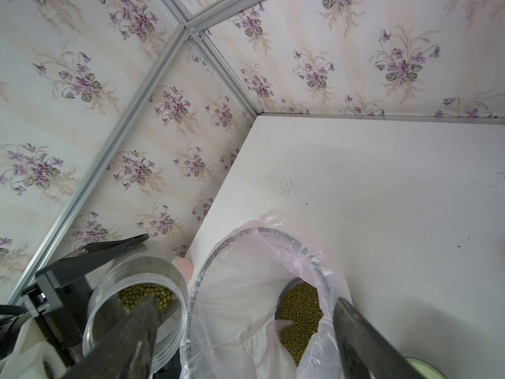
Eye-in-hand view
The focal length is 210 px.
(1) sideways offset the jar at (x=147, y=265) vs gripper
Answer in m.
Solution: 0.080 meters left
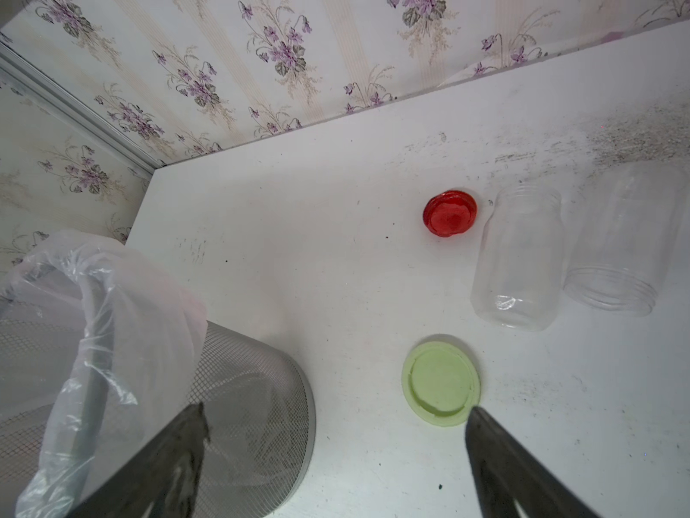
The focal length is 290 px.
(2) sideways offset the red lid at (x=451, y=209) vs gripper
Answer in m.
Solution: 0.155 meters right
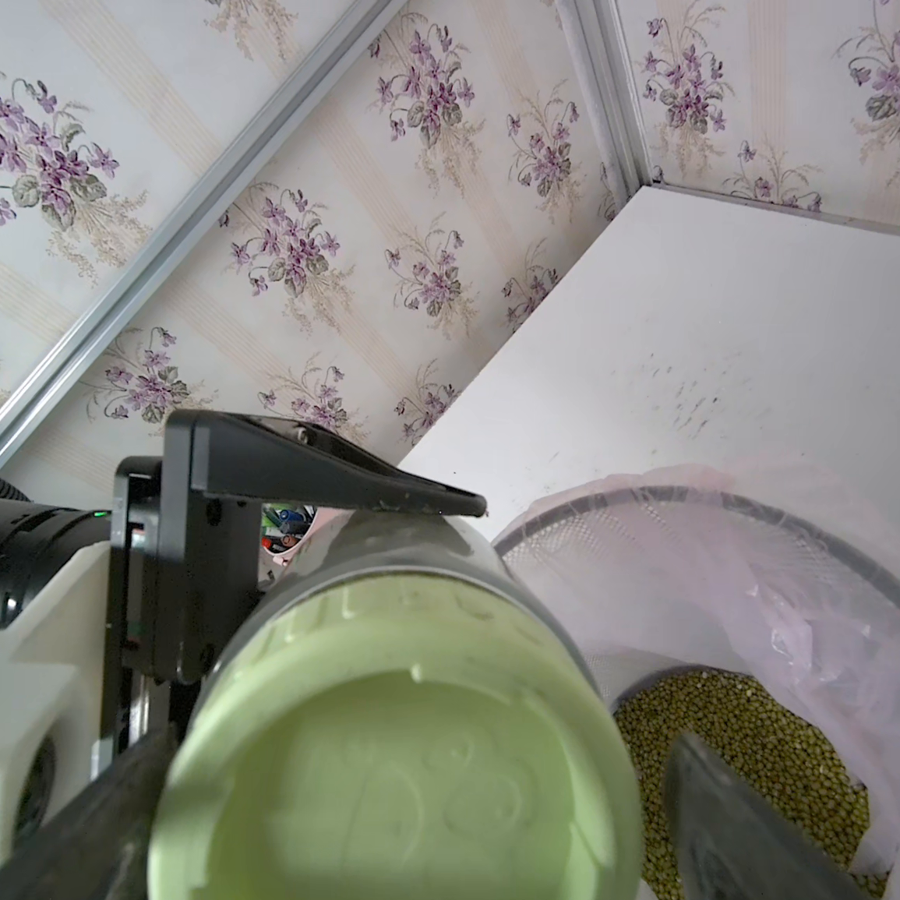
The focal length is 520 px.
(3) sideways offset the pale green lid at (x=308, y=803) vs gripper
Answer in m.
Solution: 0.018 meters left
